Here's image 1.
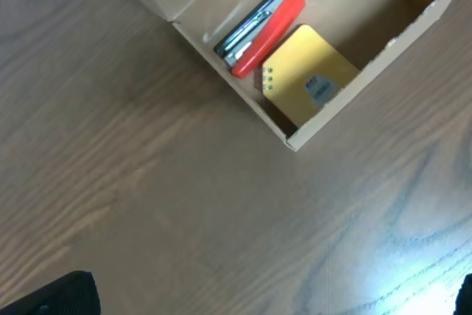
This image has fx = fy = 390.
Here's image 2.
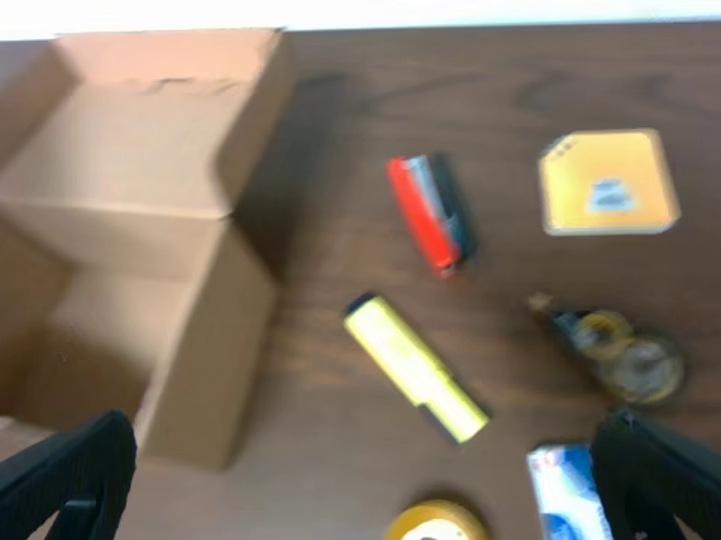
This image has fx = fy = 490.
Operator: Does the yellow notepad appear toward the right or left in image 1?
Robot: right
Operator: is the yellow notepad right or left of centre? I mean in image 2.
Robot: right
